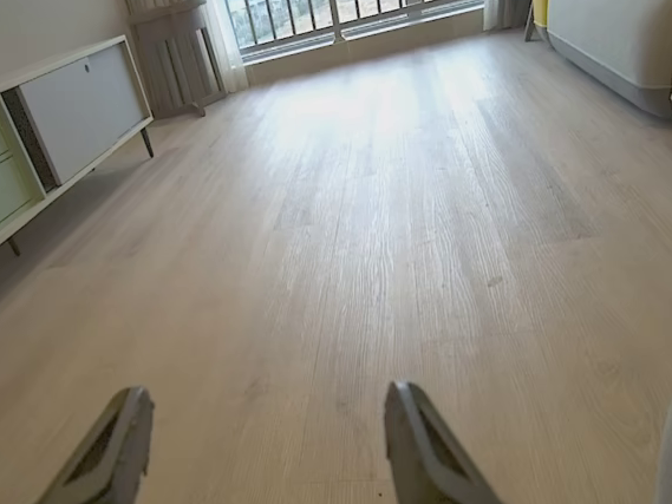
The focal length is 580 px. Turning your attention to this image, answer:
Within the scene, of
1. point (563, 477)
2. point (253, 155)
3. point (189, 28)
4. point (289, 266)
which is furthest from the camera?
point (189, 28)

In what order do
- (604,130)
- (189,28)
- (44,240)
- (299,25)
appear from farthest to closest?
1. (299,25)
2. (189,28)
3. (44,240)
4. (604,130)

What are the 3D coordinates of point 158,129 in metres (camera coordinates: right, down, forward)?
(-0.988, -0.684, 3.241)

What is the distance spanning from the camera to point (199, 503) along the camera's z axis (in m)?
0.785

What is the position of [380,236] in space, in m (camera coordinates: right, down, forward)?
(0.104, -0.034, 1.433)

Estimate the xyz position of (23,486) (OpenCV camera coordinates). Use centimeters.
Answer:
(-51.3, 38.6, 87.8)

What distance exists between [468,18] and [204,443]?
3.173 m

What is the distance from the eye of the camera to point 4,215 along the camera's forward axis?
1.613 m

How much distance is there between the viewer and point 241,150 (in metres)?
2.433

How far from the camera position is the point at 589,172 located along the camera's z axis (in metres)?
1.508

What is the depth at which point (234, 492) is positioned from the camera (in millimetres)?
794

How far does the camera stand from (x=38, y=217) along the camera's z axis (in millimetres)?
2241

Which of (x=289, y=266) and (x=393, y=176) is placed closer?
(x=289, y=266)

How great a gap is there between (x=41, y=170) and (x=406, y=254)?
4.018 feet

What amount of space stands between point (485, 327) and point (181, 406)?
546 mm

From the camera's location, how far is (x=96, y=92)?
7.200 ft

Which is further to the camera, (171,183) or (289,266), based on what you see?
(171,183)

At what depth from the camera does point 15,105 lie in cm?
171.4

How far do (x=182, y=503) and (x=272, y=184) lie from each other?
1.301 meters

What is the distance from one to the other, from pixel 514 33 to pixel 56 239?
2454mm

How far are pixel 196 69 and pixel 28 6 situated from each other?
41.95 inches

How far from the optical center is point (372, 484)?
0.767m

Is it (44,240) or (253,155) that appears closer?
(44,240)
